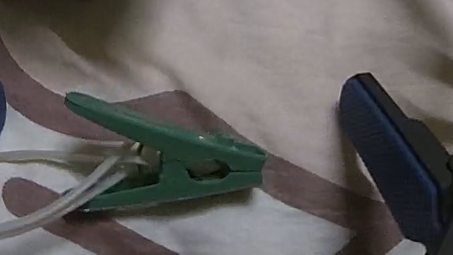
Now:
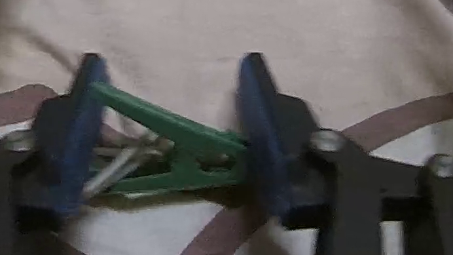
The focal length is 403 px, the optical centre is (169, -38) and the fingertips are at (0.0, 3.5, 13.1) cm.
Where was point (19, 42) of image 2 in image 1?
[158, 46]
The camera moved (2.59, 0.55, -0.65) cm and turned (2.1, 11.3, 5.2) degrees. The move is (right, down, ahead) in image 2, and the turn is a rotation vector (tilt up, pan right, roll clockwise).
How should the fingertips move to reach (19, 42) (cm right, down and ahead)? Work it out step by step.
Same point in image 1: (158, 46)
Lens distortion: too large to triangulate
Depth ≈ 12.5 cm
Right of the camera ≈ -5.0 cm
Down from the camera ≈ 2.6 cm
Offset = (right, down, depth) - fingertips = (-5.0, 2.6, 12.5) - (0.0, 3.5, 13.1) = (-5.0, -0.9, -0.6) cm
Between the fingers? maybe
